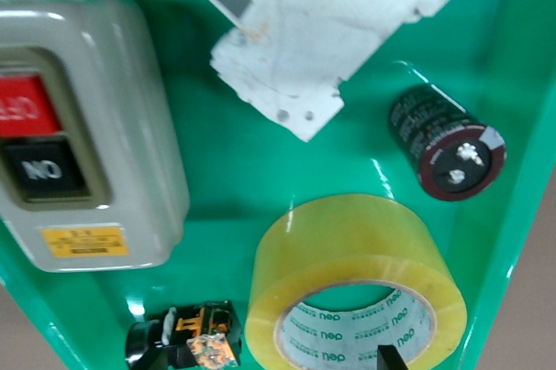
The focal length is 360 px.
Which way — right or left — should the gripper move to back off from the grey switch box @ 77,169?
right
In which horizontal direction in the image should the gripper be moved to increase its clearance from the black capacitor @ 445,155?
left
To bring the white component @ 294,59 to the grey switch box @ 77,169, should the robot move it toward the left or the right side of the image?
left
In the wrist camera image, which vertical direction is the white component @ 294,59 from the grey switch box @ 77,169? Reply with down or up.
up
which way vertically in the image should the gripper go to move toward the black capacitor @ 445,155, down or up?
up
